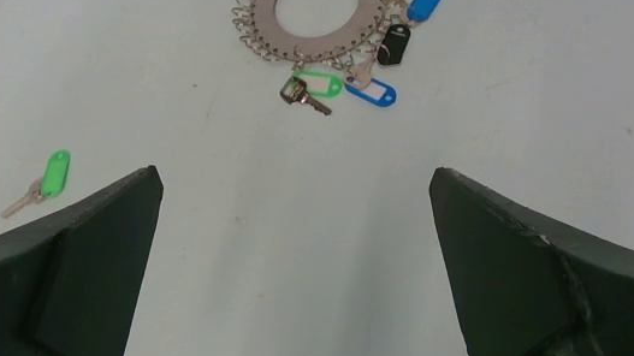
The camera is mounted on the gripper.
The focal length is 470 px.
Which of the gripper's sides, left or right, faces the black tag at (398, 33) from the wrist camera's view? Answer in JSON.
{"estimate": "right"}
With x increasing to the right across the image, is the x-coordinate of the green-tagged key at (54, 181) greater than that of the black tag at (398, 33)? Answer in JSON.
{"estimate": "no"}
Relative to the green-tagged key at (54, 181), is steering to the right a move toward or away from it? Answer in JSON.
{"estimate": "away from"}
